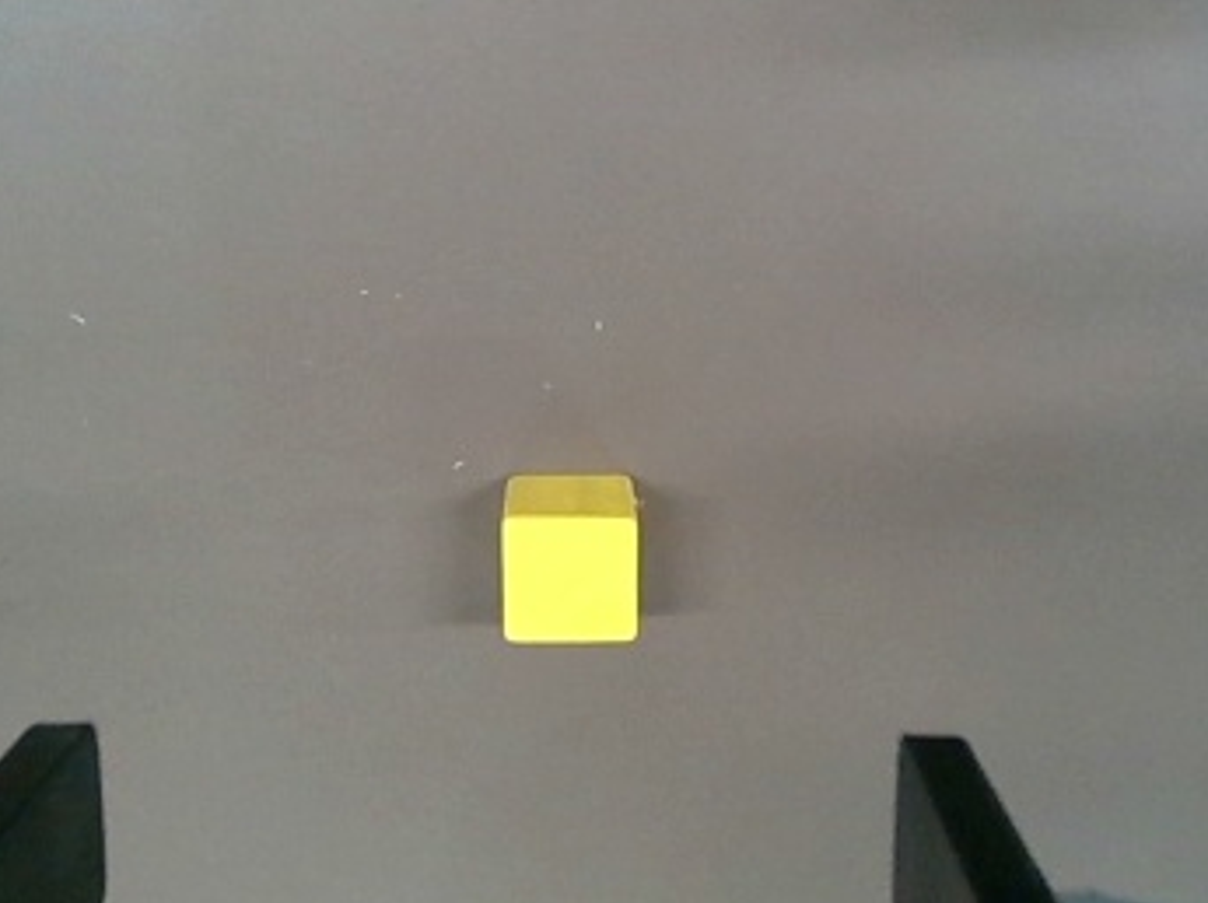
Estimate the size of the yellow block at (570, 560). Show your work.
Actual size ≈ 6.5 cm
Endpoints: (570, 474), (570, 645)
Apparent size = 645 - 474 = 171 px
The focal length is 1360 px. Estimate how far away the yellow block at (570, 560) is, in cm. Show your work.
Distance = focal length · actual size / apparent size = 1360 · 6.5 / 171 = 51.7 cm
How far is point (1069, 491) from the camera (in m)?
0.55
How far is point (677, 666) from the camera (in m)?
0.56
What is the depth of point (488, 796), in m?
0.57
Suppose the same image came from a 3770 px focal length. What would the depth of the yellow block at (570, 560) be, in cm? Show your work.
Distance = focal length · actual size / apparent size = 3770 · 6.5 / 171 = 143.3 cm
